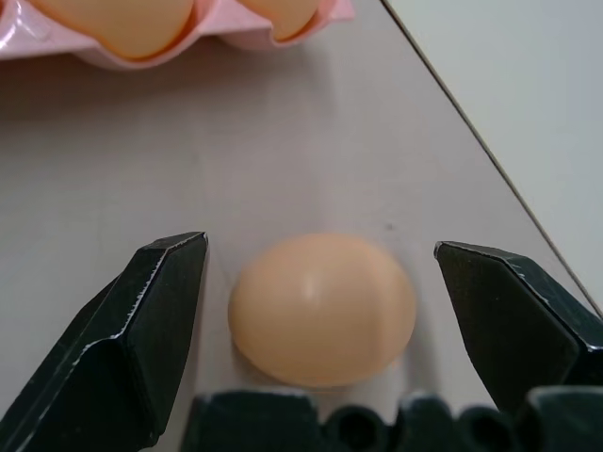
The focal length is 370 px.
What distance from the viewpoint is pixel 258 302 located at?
84 mm

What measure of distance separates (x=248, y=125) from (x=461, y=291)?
8.3 cm

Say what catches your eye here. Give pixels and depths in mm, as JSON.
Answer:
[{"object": "loose egg", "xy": [322, 309], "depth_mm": 82}]

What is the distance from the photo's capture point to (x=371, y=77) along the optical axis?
0.512 ft

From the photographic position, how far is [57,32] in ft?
0.262

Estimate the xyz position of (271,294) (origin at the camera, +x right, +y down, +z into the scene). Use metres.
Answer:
(-0.006, 0.016, 0.084)

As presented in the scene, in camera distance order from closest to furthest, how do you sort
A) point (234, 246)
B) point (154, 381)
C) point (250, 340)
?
point (154, 381), point (250, 340), point (234, 246)

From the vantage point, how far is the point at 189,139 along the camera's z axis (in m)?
0.115

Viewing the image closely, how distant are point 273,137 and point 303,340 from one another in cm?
7.3

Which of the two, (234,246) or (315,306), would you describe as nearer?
(315,306)

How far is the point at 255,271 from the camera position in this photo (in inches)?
3.53

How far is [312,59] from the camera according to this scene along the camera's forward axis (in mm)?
147

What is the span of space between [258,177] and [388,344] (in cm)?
6.4

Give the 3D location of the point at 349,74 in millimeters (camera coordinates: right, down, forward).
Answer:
(21, -62, 152)

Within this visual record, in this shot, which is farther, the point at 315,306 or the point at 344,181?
the point at 344,181

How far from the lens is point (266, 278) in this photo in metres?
0.086

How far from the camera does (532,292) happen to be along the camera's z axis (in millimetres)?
65

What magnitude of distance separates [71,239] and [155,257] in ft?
0.122
